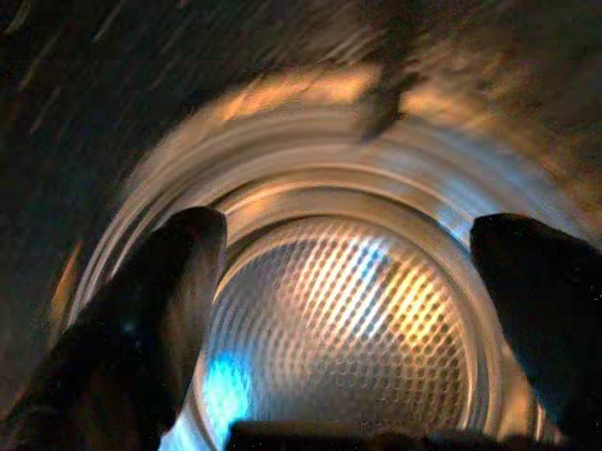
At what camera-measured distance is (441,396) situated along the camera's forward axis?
1.309 feet

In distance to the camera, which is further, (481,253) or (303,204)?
(303,204)

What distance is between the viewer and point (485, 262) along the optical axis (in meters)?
0.09

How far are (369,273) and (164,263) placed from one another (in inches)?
14.94

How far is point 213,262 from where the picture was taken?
0.09m

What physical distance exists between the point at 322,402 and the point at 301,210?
0.722 ft

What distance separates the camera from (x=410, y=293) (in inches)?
16.42

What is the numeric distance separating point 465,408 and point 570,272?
1.299 ft

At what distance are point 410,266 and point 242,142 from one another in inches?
9.09

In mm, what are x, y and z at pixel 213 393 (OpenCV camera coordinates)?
(-106, 208, 460)

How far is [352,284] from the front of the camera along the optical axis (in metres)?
0.43

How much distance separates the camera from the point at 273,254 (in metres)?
0.46

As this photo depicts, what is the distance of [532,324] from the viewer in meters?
0.08

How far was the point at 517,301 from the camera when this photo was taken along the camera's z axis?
80 millimetres

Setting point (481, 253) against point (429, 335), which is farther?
point (429, 335)

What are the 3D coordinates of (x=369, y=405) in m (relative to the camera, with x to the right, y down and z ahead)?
(0.074, 0.202, 0.417)

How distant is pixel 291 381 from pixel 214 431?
0.11 metres

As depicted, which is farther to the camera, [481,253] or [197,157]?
[197,157]

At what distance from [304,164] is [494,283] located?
355 millimetres

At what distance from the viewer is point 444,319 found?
0.41 m

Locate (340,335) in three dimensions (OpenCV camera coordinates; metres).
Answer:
(0.044, 0.130, 0.432)
